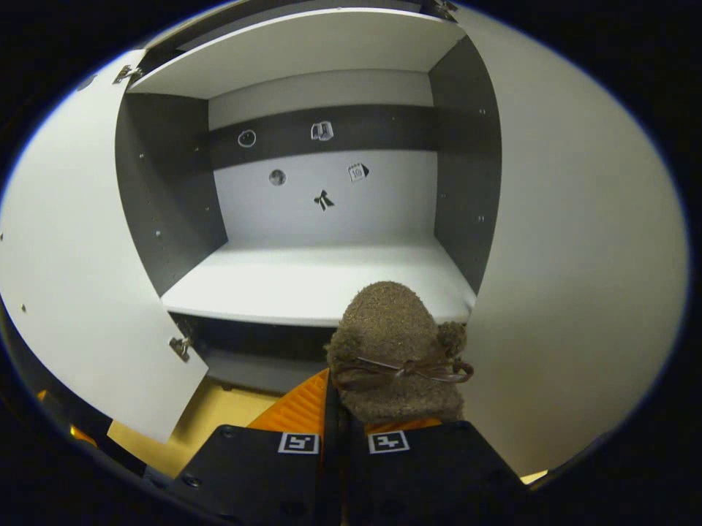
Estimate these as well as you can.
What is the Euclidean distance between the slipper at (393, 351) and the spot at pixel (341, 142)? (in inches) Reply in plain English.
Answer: The slipper at (393, 351) and the spot at pixel (341, 142) are 18.1 in apart.
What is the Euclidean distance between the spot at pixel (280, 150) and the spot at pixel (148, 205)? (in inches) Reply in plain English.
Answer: The spot at pixel (280, 150) and the spot at pixel (148, 205) are 11.8 in apart.
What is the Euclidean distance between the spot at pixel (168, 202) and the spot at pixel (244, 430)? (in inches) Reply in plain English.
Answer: The spot at pixel (168, 202) and the spot at pixel (244, 430) are 17.2 in apart.
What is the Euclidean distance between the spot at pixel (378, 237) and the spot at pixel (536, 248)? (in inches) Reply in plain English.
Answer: The spot at pixel (378, 237) and the spot at pixel (536, 248) are 14.8 in apart.
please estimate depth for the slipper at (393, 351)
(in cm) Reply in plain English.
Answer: The z-distance from the camera to the slipper at (393, 351) is 11.9 cm.
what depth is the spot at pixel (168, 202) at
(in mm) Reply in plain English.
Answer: The z-distance from the camera to the spot at pixel (168, 202) is 316 mm.
